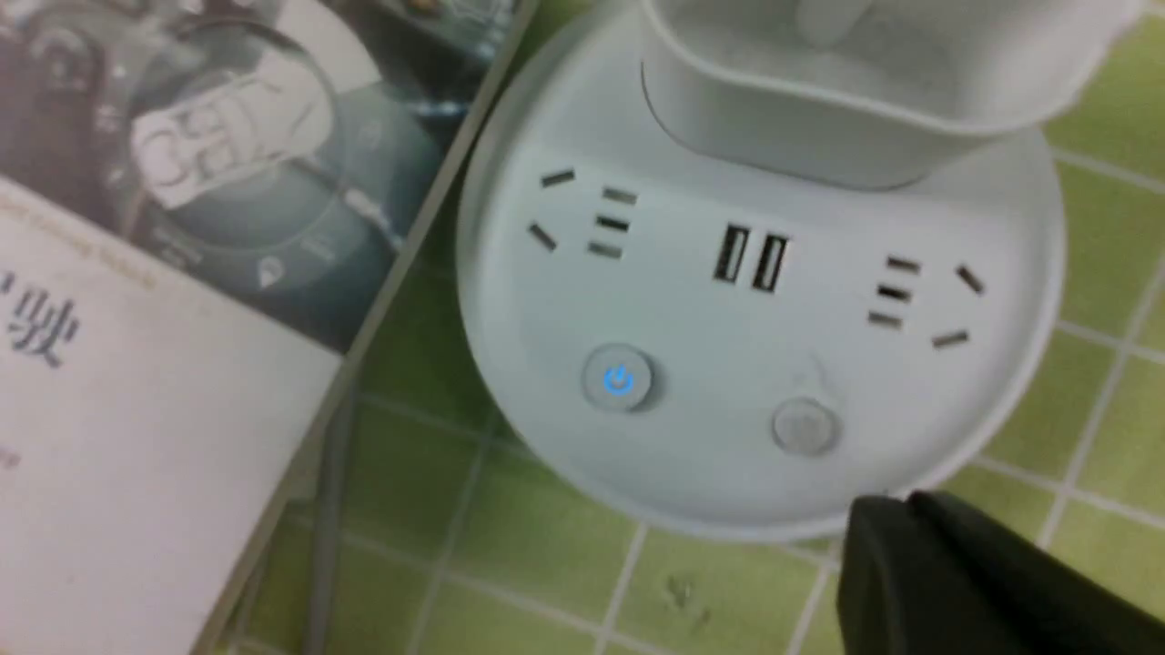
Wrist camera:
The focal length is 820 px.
The real width of the unlit button is roughly 0.016 m.
